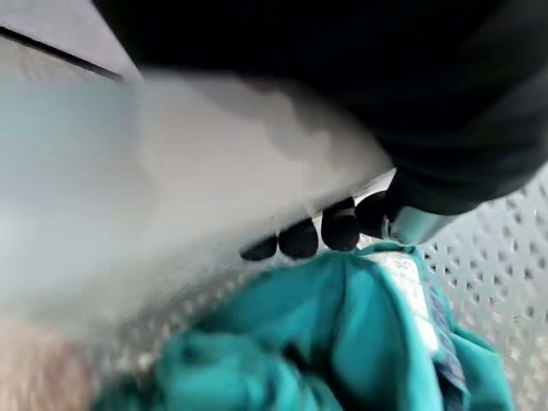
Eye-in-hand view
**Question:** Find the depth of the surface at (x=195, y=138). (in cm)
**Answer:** 6.0 centimetres

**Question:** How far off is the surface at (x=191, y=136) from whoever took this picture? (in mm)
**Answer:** 60 millimetres

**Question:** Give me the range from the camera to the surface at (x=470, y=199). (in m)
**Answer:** 0.073 metres

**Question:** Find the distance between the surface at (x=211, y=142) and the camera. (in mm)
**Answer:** 61 millimetres

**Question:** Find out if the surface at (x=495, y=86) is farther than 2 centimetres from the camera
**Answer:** yes

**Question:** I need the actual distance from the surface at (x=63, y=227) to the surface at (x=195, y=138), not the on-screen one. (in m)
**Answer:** 0.031 metres

